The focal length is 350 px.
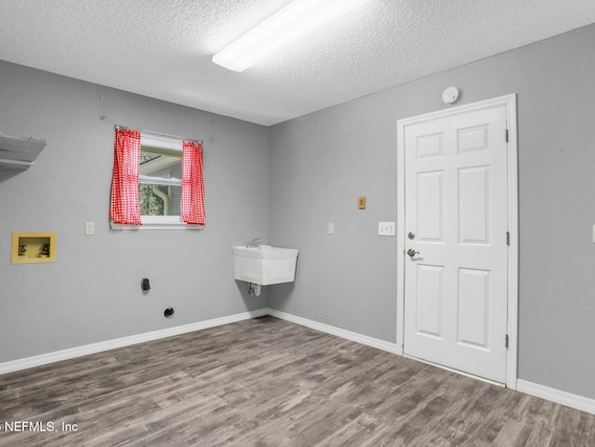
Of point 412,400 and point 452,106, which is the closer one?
point 412,400

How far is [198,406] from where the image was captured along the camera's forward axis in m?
2.28

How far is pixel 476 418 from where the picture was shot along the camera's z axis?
7.15ft

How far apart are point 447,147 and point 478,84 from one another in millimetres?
524

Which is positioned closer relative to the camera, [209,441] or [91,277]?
[209,441]

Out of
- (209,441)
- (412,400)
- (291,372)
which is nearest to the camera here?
(209,441)

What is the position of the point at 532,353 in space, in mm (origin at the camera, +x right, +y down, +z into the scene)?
(1682, 928, 2483)

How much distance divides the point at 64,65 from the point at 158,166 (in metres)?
1.28

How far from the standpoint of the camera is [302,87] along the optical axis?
10.9 feet

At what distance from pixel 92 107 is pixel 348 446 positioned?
11.3 feet

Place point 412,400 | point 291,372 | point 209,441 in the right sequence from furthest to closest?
point 291,372, point 412,400, point 209,441

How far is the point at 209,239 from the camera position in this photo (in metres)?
4.05

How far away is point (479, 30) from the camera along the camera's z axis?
7.74 feet

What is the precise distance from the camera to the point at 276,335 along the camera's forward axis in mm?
3746

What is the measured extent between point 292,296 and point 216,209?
1408mm

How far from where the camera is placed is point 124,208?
336cm

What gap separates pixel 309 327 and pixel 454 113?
270 centimetres

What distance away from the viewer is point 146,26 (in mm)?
2336

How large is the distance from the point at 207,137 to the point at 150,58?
1.33 meters

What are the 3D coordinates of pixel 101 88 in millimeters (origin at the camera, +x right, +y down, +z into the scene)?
(-1849, -1275, 3274)

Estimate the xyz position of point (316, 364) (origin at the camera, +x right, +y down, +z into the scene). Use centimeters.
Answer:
(16, 121, 298)

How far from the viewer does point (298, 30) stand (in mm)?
2272
